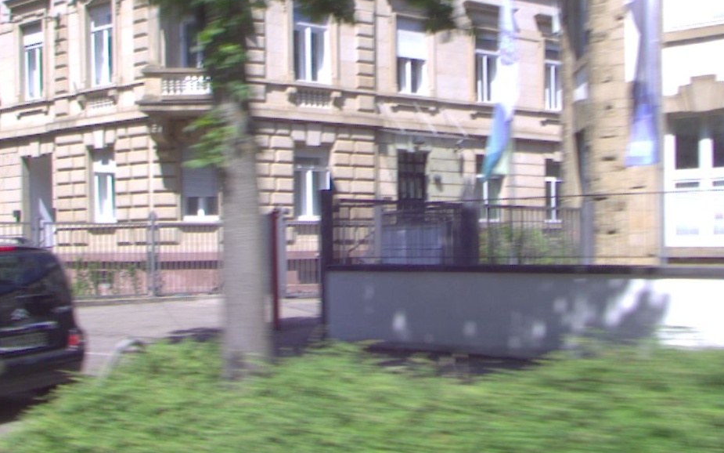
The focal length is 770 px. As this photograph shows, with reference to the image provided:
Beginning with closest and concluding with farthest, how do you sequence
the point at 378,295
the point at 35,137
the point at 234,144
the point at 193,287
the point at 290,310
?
the point at 234,144, the point at 378,295, the point at 290,310, the point at 193,287, the point at 35,137

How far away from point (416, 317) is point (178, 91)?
13.1 metres

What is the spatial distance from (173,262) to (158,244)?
623mm

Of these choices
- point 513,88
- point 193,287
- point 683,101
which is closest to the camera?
point 513,88

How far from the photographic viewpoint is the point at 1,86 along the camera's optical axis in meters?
24.5

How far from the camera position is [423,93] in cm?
2366

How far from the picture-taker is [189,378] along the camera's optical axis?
5671mm

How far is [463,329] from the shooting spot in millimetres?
9014

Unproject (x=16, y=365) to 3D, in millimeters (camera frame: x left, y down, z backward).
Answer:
(3131, 1213, -6979)

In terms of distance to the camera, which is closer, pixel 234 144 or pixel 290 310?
pixel 234 144

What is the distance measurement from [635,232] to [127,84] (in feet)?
45.7

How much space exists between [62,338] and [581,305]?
17.6ft

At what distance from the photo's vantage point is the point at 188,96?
19414 mm

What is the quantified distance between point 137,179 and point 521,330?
14.6m

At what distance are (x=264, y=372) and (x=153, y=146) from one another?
629 inches

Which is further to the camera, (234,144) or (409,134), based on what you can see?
(409,134)

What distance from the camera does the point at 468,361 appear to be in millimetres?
8641

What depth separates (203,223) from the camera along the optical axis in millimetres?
19451

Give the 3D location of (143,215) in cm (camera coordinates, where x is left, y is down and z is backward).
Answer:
(580, -26, -2056)

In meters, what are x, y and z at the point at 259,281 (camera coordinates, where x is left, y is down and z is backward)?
(0.75, 0.39, -5.60)

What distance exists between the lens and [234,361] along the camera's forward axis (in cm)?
559

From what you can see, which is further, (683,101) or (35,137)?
(35,137)

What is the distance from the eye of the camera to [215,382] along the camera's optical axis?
5747 mm
